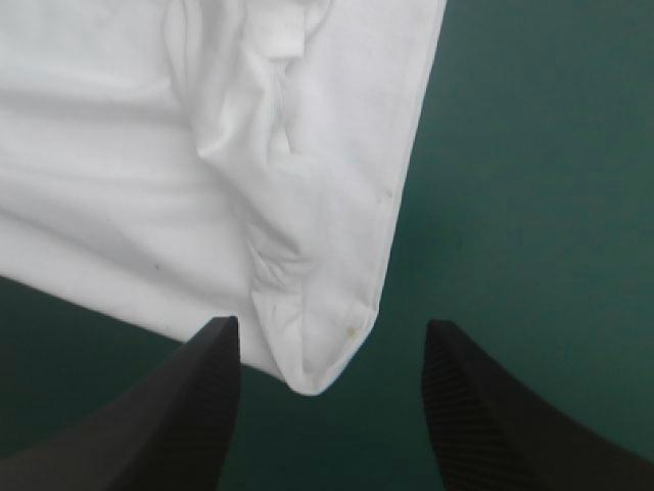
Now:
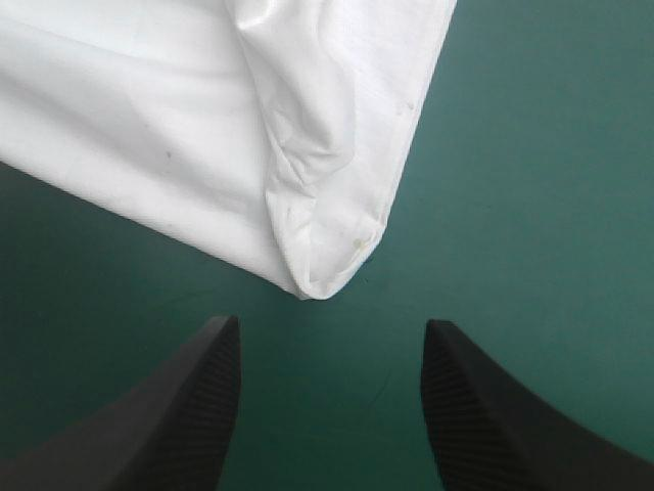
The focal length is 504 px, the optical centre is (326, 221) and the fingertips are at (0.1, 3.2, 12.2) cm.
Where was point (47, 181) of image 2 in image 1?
[57, 296]
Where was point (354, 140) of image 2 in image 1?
[331, 235]
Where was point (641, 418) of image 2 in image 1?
out of view
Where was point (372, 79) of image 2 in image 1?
[348, 171]
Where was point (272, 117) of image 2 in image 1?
[245, 226]
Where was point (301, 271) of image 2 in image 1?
[292, 368]
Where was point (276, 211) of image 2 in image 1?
[262, 310]
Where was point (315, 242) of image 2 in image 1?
[309, 332]
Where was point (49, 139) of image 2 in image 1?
[53, 260]
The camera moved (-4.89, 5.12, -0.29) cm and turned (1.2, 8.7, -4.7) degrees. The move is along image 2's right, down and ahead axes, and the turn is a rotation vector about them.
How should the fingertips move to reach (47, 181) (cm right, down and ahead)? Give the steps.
Same point in image 1: (57, 296)
Lens distortion: small
With the camera's turn undone = (57, 296) rotated by (-1.2, -8.7, 4.7) degrees = (-58, 287)
Parallax in y = 287 - 181 = 106 px
Pixels from centre = 287 - 221 = 66 px
Depth = (focal length * move down - pixels from centre * move ahead) / parallax = (504 * 5.12 - 66 * (-0.29)) / 106 = (2580.48 - (-19.14)) / 106 = 2599.62 / 106 = 24.5 cm
Right of the camera ≈ -13.4 cm
Down from the camera ≈ -1.9 cm
From the fingertips = (right, down, depth) - fingertips = (-13.4, -1.9, 24.5) - (0.1, 3.2, 12.2) = (-13.5, -5.1, 12.3) cm
Between the fingers? no
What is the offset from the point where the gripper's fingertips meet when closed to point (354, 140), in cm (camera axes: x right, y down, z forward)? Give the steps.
Same point in image 1: (331, 235)
Lens distortion: small
With the camera's turn undone = (331, 235) rotated by (-1.2, -8.7, 4.7) degrees = (252, 243)
Parallax in y = 243 - 140 = 103 px
Pixels from centre = 243 - 221 = 22 px
Depth = (focal length * move down - pixels from centre * move ahead) / parallax = (504 * 5.12 - 22 * (-0.29)) / 103 = (2580.48 - (-6.38)) / 103 = 2586.86 / 103 = 25.1 cm
Right of the camera = (x - centre x) * depth / focal length = (354 - 326) * 25.1 / 504 = 1.4 cm
Down from the camera = (y - centre y) * depth / focal length = (140 - 221) * 25.1 / 504 = -4.0 cm
From the fingertips = (right, down, depth) - fingertips = (1.4, -4.0, 25.1) - (0.1, 3.2, 12.2) = (1.3, -7.2, 12.9) cm
Between the fingers? no
